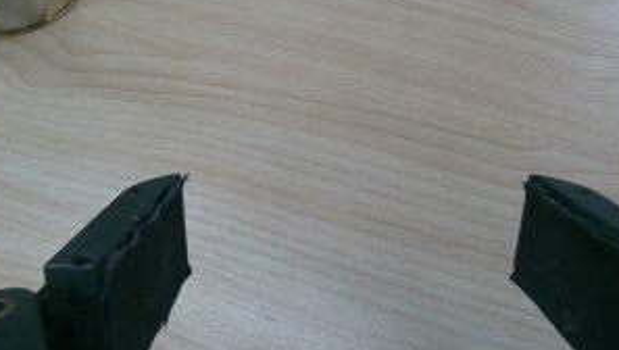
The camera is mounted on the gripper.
Is the spot at column 315, row 142 nearer than 0.093 m to the camera or not?
Answer: no
Is the spot at column 36, row 30 nearer than 0.14 m to the camera or not?
Answer: no
Is the spot at column 88, row 323 nearer than 0.03 m to the camera or not?
Answer: no
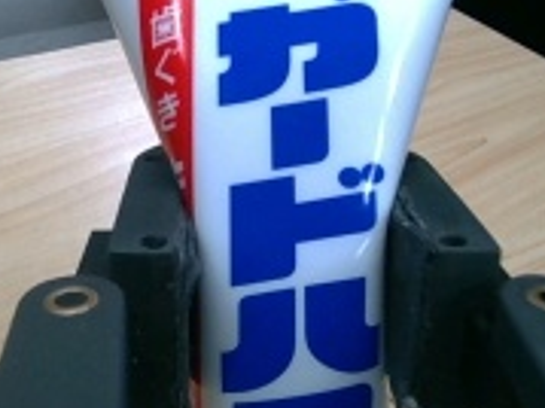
Is the spot at column 217, row 181 nearer than 0.03 m to the camera or not?
Answer: no
Is the toothpaste tube @ column 309, row 98 nearer than 0.06 m to the camera or not?
Answer: no
Is the spot at column 491, row 208 nearer than 0.2 m to the camera or not?
Answer: no
